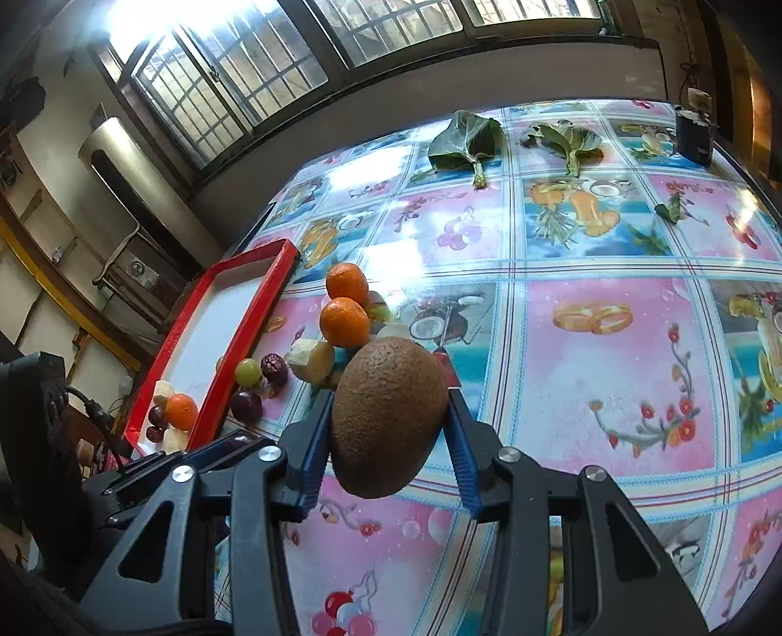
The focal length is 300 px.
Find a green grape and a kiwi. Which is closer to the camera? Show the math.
Green grape: pixel (248, 370), depth: about 23.1 cm
Kiwi: pixel (392, 392), depth: about 8.7 cm
Comparison: 8.7 < 23.1
Closer to the camera: kiwi
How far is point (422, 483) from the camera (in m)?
0.138
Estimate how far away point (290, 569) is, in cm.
12.9
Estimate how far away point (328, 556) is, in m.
0.128
